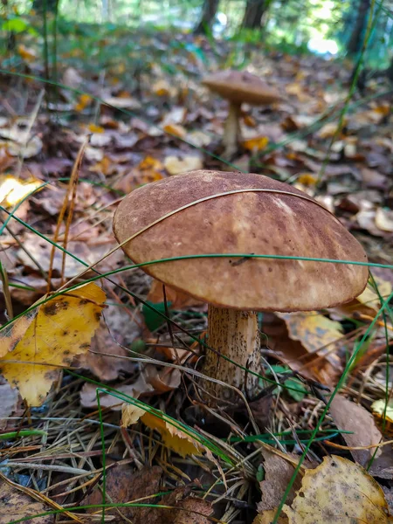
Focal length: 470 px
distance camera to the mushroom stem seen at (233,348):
0.213 m
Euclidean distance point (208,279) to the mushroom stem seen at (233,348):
0.067 m
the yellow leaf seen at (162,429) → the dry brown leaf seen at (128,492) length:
0.027 m
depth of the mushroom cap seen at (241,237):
0.166 m
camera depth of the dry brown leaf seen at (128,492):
0.187 m
